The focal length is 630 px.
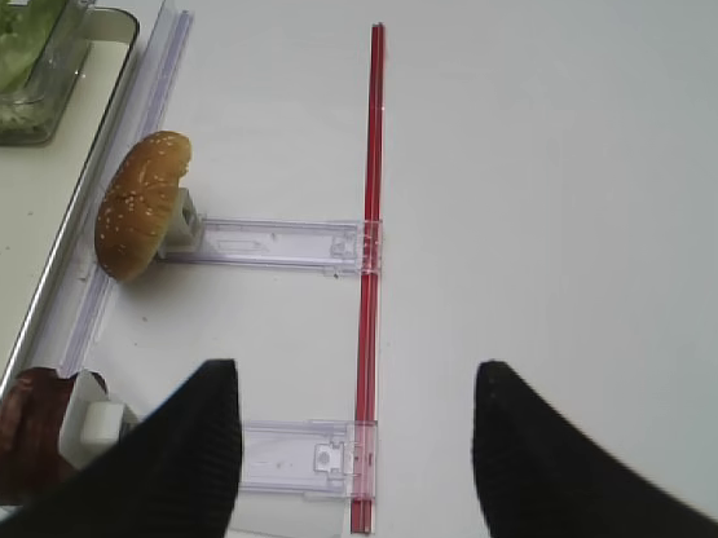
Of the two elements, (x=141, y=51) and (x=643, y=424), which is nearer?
(x=643, y=424)

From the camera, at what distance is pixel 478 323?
14.88 inches

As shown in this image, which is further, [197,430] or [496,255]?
[496,255]

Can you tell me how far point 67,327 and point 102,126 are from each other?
0.144m

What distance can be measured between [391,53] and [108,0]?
0.817 feet

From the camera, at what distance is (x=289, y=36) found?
0.515 m

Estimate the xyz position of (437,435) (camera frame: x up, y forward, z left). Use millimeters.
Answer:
(-88, 342, -42)

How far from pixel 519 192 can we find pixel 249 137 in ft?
0.643

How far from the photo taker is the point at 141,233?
328mm

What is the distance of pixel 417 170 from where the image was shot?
1.449 feet

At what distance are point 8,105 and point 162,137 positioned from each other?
0.150m

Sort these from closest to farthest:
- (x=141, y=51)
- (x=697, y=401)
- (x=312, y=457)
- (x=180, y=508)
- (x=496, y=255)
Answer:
(x=180, y=508), (x=312, y=457), (x=697, y=401), (x=496, y=255), (x=141, y=51)

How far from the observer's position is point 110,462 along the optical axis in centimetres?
8.4

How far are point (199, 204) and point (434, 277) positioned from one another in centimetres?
16.2

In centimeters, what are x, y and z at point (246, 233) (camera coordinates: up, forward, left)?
(2.3, 40.9, 7.3)

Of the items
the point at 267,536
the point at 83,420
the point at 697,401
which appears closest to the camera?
the point at 83,420

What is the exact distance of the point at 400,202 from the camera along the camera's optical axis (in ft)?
1.397

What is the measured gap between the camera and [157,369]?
1.174ft

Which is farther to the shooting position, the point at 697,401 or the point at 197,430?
the point at 697,401

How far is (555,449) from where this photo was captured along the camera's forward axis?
8.7 centimetres

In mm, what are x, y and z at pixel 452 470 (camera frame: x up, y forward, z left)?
(-103, 333, -48)

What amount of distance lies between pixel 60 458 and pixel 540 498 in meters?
0.255

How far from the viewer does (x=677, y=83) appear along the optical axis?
0.493 m
